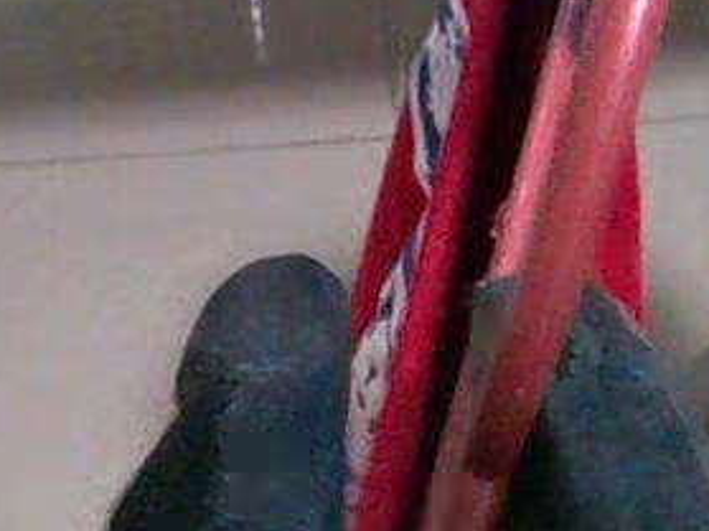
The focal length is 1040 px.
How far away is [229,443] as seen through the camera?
0.07m

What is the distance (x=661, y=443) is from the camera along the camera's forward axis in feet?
0.21

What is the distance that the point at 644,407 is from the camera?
6.5 cm

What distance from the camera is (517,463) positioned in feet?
0.23
